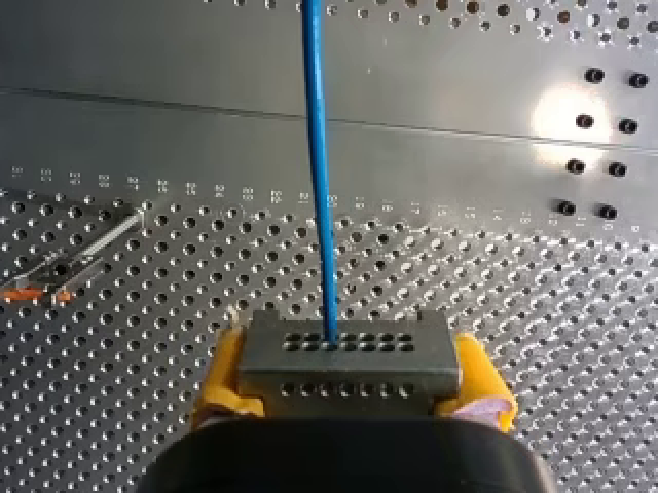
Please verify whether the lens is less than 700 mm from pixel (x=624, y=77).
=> yep
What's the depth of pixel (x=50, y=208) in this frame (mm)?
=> The camera is 448 mm from pixel (x=50, y=208).
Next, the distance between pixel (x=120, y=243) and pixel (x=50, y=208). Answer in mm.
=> 54 mm or so.
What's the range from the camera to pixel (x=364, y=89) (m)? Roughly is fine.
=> Approximately 0.42 m.
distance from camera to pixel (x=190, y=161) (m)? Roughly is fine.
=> The camera is 0.43 m from pixel (x=190, y=161).
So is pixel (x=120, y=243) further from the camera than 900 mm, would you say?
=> nope
